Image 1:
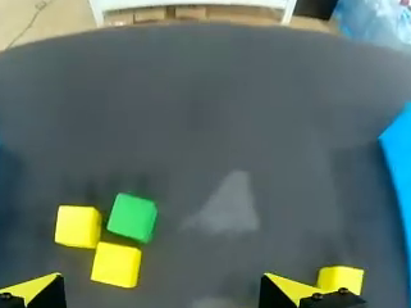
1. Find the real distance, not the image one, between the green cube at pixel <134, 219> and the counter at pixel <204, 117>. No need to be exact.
12 cm
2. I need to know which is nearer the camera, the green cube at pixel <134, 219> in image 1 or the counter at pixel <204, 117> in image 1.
the green cube
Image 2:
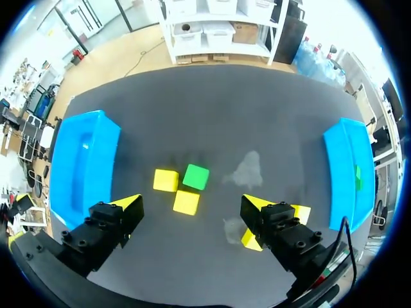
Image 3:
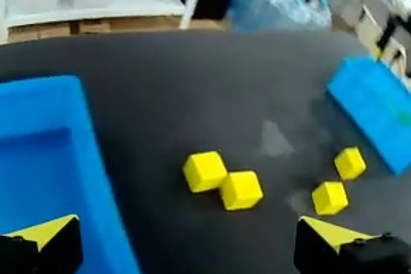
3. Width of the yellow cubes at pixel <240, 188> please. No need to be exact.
4 cm
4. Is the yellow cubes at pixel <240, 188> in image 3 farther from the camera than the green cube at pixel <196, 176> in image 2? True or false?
true
